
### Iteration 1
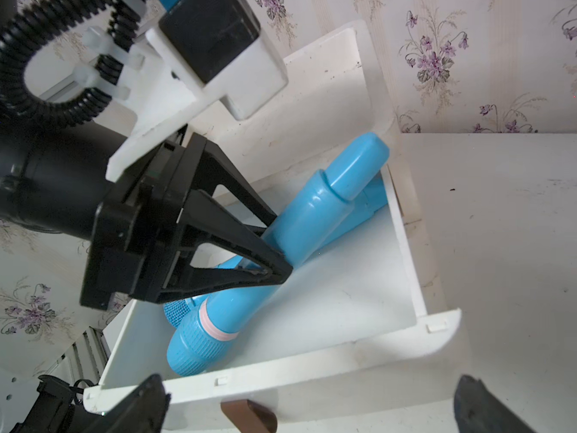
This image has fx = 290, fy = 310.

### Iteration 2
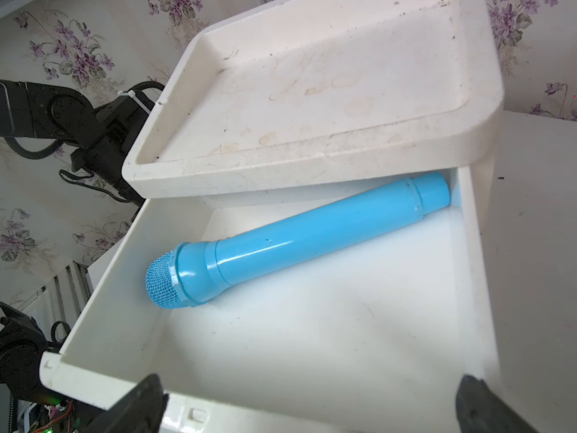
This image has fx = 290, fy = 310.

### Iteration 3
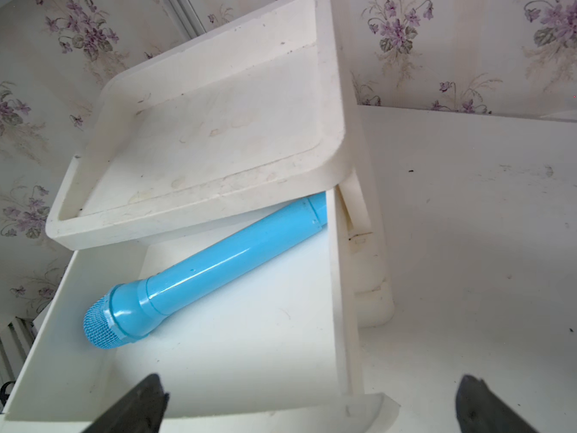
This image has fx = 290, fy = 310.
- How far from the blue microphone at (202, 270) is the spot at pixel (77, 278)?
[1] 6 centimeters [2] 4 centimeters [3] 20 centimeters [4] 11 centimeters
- [4]
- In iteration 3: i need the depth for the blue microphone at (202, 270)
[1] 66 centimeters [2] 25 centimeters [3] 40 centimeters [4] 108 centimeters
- [2]
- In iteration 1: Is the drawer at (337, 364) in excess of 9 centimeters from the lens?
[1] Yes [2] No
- [1]
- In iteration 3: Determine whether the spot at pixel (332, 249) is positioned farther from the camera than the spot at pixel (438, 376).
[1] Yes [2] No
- [2]
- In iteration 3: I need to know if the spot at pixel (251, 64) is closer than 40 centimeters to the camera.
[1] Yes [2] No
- [1]
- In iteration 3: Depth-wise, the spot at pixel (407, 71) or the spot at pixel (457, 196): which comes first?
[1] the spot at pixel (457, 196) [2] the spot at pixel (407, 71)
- [1]
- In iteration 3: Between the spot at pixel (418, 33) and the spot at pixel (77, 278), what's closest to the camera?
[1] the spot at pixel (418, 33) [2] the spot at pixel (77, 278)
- [2]
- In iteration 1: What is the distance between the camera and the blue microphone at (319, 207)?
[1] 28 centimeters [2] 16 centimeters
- [2]
